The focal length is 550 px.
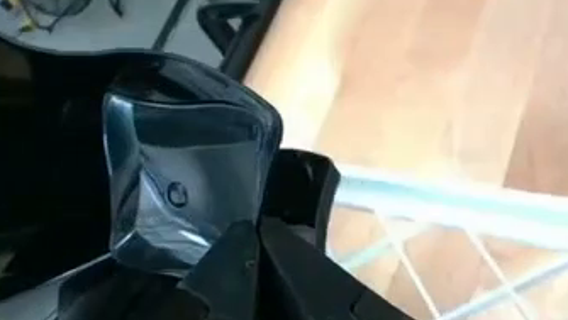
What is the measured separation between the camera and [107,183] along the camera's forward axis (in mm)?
132

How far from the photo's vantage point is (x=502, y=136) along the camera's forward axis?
38.6 cm

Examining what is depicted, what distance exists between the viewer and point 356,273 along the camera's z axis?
0.22m

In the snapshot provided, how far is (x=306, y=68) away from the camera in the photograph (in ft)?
1.62

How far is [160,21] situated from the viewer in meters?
2.25

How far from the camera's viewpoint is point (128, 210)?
127mm

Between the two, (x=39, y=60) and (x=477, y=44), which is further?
(x=477, y=44)

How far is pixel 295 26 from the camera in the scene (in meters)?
0.53

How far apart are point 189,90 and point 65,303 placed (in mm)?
62

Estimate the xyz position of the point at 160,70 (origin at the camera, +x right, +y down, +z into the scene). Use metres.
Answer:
(-0.029, -0.021, 0.125)

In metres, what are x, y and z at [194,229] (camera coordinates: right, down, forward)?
(-0.021, 0.016, 0.125)

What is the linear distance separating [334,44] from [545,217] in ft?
1.07

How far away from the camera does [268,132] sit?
12.5 centimetres

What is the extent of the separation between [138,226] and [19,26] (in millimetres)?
3183

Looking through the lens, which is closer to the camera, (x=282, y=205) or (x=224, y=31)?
(x=282, y=205)

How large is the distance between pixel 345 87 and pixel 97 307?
1.195 feet

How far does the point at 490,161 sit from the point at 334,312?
336 mm

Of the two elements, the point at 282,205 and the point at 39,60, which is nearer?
the point at 39,60

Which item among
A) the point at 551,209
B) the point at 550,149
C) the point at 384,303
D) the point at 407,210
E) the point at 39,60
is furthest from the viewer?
the point at 550,149

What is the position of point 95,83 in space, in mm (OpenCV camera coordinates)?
(-45, -18, 126)

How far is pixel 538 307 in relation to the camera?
18.5 centimetres

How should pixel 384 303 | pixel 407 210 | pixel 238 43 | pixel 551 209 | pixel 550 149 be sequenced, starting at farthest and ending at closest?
pixel 238 43
pixel 550 149
pixel 407 210
pixel 551 209
pixel 384 303
